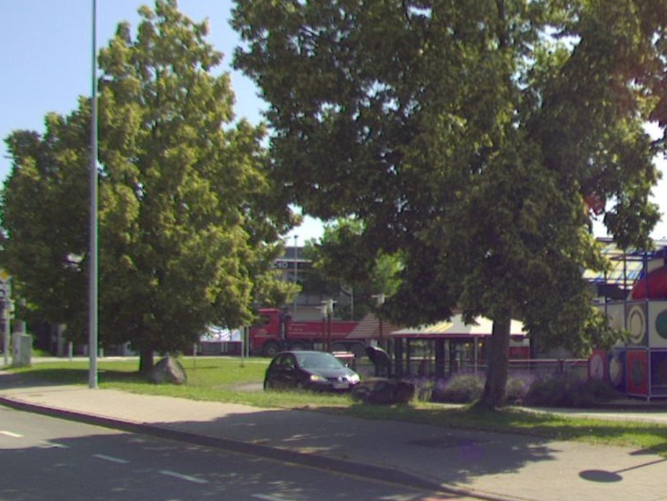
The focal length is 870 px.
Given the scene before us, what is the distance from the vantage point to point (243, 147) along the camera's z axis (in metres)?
30.9

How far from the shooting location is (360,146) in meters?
13.3

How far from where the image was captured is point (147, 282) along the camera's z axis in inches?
1077

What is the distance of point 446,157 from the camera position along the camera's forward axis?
1115 centimetres

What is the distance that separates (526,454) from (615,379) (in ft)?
51.7

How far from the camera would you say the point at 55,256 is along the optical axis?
3130 centimetres

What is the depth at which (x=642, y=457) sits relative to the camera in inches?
371

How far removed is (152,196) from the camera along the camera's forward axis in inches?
1111

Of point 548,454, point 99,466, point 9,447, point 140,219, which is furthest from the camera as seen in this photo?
point 140,219

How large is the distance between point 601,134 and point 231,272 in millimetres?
16547

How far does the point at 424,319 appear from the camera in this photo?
15.7m

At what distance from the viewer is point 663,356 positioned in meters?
20.7

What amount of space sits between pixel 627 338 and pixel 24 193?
839 inches

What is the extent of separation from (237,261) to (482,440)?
18.2 meters

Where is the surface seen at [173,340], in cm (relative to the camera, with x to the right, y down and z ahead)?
(-496, 288, 2988)

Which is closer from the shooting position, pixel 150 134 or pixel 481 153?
pixel 481 153

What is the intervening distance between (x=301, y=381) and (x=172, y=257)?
5.97 m

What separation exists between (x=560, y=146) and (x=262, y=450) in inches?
219

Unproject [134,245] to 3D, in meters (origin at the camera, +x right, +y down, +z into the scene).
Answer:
(-5.58, -0.10, 27.33)

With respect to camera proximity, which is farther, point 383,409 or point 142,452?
point 383,409

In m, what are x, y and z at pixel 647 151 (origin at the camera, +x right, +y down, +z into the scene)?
(5.06, -1.60, 13.67)

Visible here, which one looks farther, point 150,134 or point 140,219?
point 150,134

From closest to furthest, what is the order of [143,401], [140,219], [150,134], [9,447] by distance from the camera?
[9,447]
[143,401]
[140,219]
[150,134]
